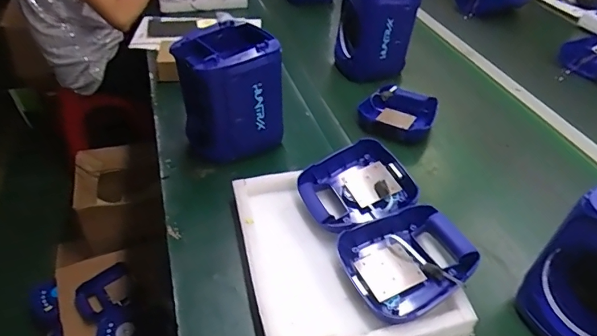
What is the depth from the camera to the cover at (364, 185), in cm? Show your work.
Edge pixels: (309, 212), (402, 164)
Physical size across the view: about 17.9 cm
Apparent size = sqrt((402 - 309)^2 + (212 - 164)^2) = 105 px
Focal length: about 440 px
Distance = focal length * physical size / apparent size = 440 * 17.9 / 105 = 75.0 cm
